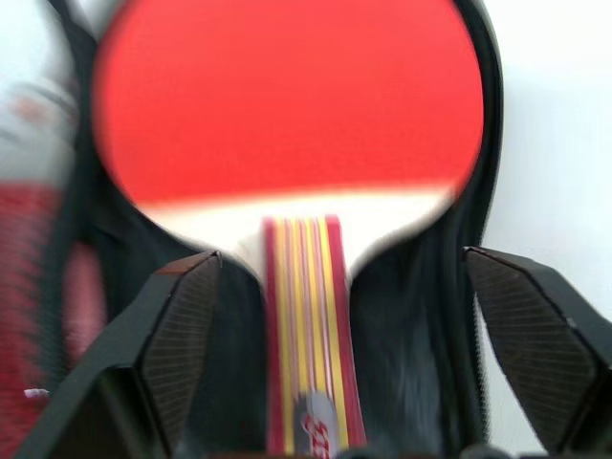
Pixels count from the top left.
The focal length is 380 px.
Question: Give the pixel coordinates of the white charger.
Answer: There isn't a white charger in this view.

